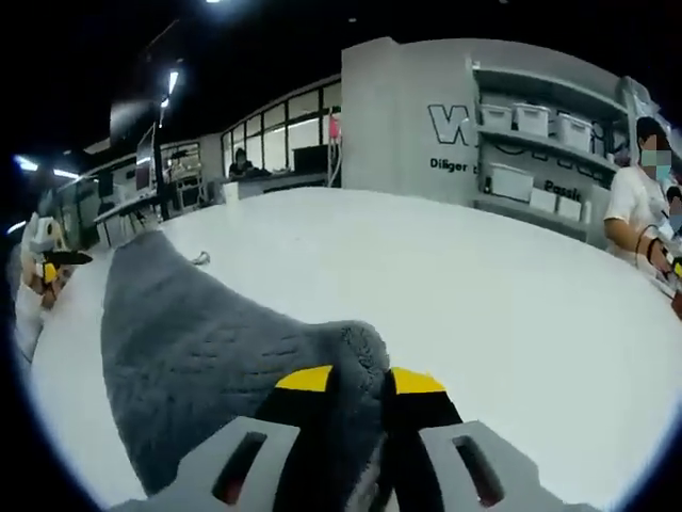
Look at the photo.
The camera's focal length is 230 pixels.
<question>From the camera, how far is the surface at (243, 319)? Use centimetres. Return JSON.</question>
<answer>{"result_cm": 16.7}</answer>
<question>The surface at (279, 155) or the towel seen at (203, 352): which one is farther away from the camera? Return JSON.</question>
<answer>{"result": "surface at (279, 155)"}</answer>
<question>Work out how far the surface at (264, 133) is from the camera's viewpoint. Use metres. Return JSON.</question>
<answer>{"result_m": 4.473}</answer>
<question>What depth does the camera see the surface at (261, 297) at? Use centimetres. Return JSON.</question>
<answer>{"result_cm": 22.6}</answer>
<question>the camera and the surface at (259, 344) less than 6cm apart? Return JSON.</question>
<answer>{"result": false}</answer>
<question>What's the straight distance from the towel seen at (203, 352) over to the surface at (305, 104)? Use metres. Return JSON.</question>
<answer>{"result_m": 4.744}</answer>
